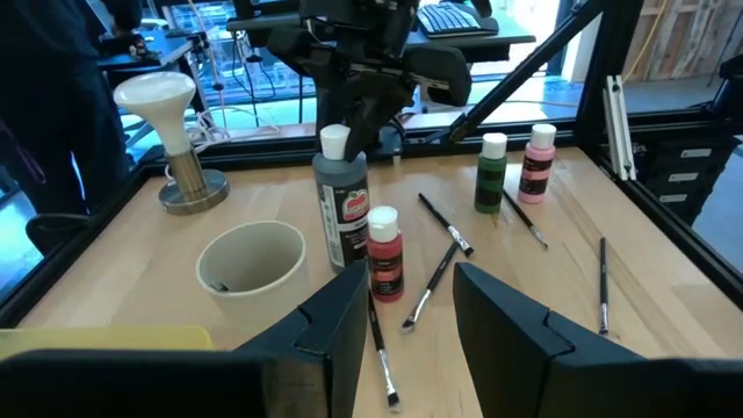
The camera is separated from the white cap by 32cm.
